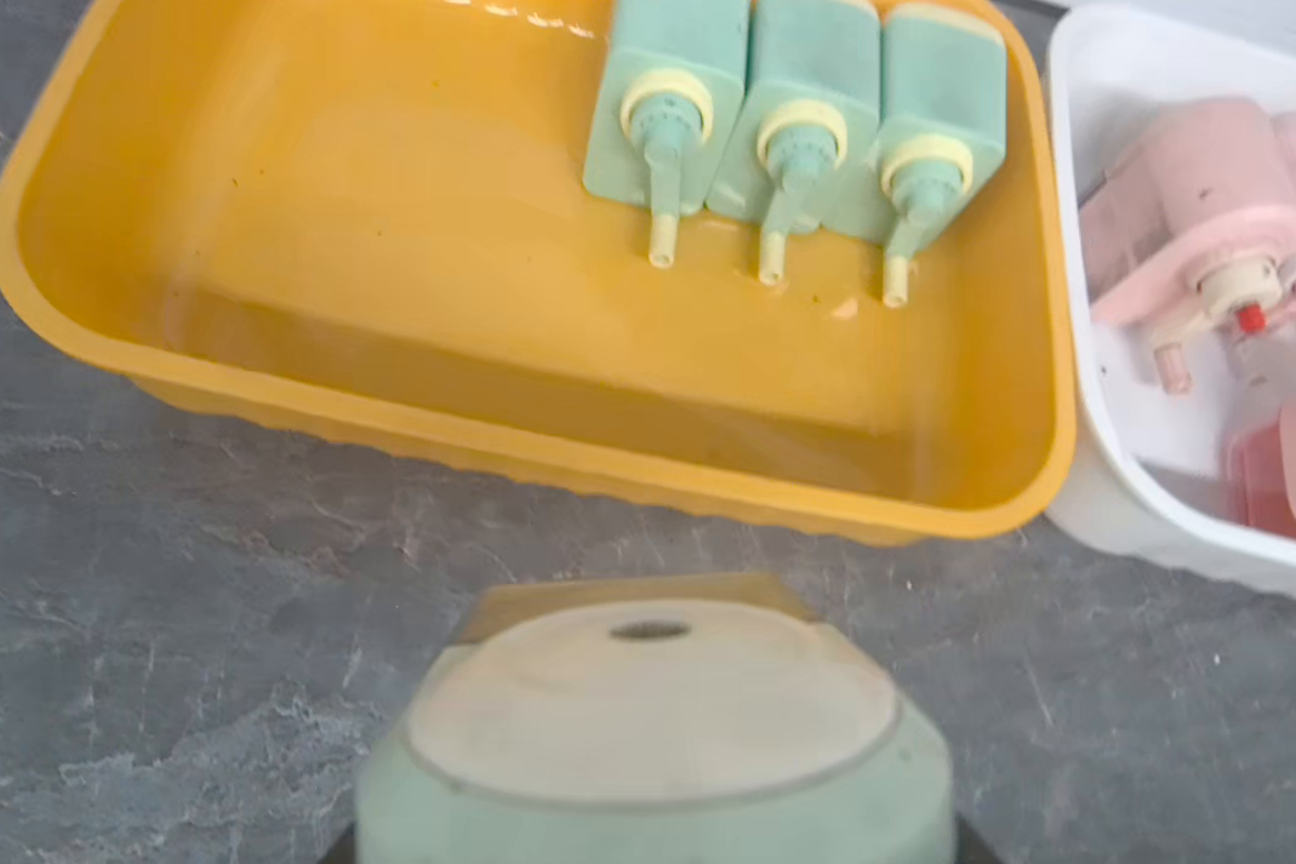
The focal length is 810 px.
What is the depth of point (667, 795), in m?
0.064
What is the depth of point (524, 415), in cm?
31.7
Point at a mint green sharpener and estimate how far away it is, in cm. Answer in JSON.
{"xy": [654, 862], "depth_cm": 6.0}
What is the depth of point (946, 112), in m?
0.316
